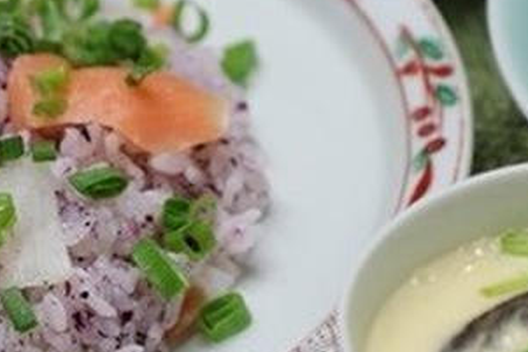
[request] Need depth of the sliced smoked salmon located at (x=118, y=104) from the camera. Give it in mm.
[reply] 678 mm
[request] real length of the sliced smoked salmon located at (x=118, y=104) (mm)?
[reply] 49 mm
